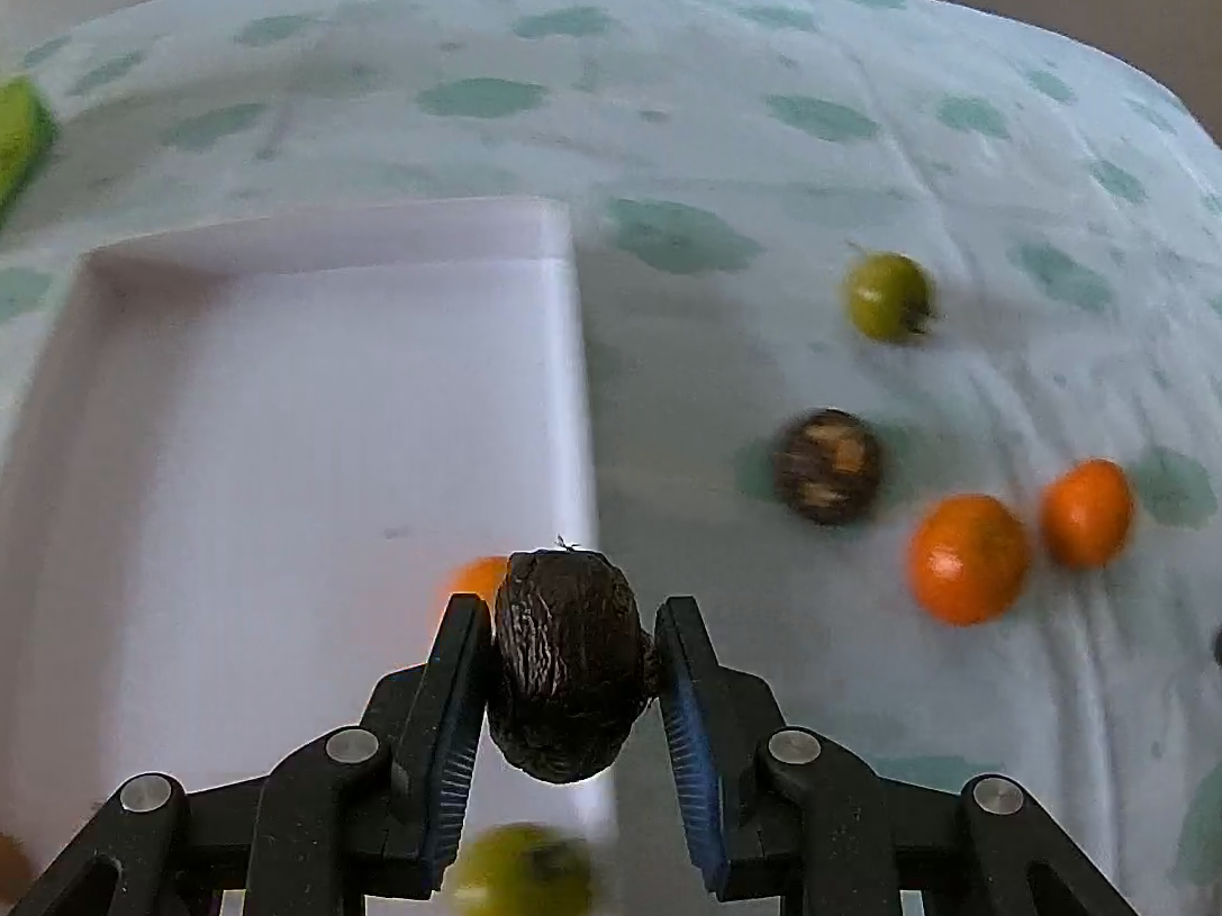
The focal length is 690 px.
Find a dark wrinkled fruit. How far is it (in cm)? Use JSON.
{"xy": [575, 681], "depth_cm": 10.2}
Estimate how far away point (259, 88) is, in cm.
35.3
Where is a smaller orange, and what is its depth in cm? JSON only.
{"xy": [1086, 508], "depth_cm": 18.8}
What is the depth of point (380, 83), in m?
0.347
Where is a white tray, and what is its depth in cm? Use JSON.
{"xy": [281, 422], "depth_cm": 23.2}
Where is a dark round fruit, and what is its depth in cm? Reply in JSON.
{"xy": [824, 462], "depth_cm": 20.6}
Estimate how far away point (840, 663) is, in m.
0.195
